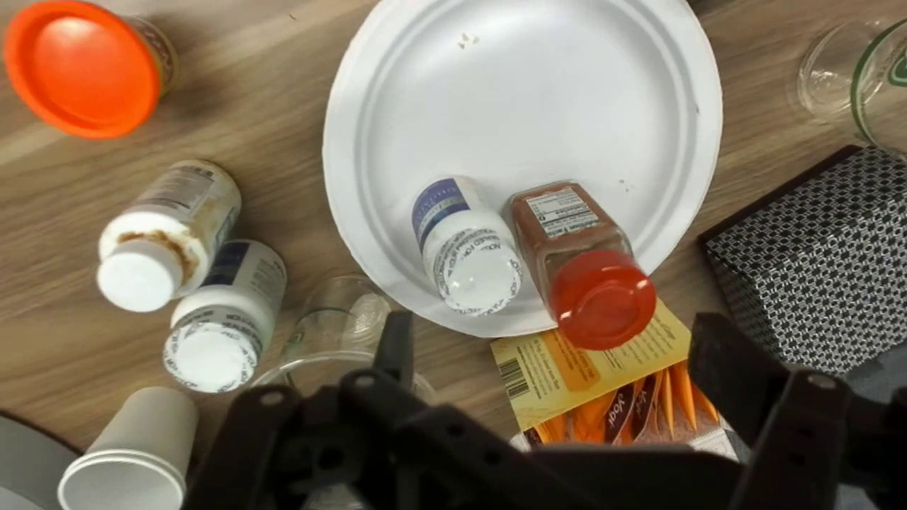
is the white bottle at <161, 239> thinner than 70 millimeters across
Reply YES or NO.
YES

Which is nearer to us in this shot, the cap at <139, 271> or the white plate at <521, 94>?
the cap

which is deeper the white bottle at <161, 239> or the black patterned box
the black patterned box

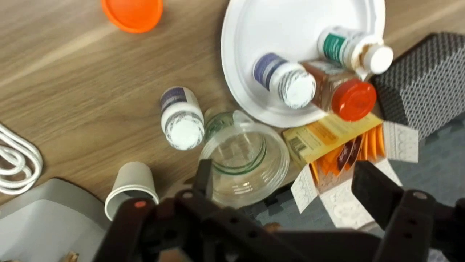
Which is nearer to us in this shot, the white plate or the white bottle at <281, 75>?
the white bottle

